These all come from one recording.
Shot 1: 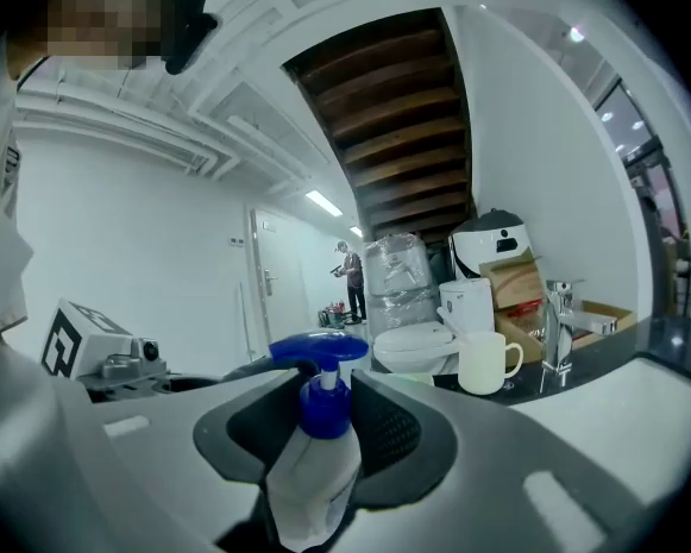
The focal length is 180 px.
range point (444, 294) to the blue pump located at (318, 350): 1.13 m
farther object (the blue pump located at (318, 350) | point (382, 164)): point (382, 164)
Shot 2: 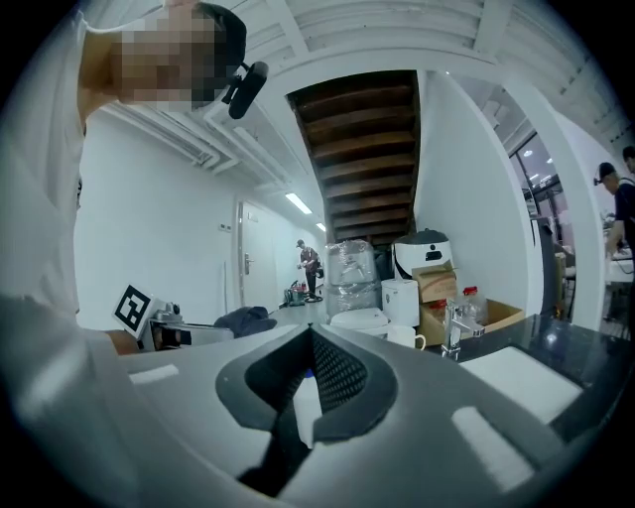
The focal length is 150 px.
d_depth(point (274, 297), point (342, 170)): 1.17 m
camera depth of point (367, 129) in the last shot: 1.29 m
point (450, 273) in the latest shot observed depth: 0.90 m
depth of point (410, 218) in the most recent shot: 1.99 m
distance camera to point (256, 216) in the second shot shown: 2.57 m
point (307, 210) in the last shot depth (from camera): 3.53 m
